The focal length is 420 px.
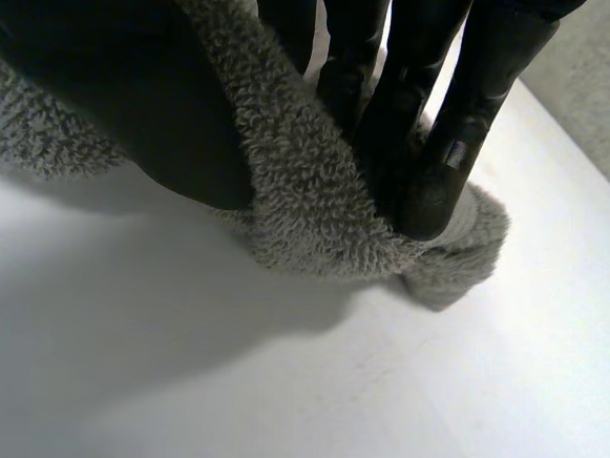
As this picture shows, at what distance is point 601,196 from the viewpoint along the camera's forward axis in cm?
49.5

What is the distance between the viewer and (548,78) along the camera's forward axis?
0.569 m

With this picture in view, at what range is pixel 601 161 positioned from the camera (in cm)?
54.9

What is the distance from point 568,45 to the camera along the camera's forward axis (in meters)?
0.547

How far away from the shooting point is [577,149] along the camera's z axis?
0.548 metres

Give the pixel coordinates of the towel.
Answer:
(308,212)

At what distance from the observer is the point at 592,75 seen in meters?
0.537

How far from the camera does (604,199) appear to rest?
49.5cm

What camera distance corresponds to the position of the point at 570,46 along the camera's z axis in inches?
21.50
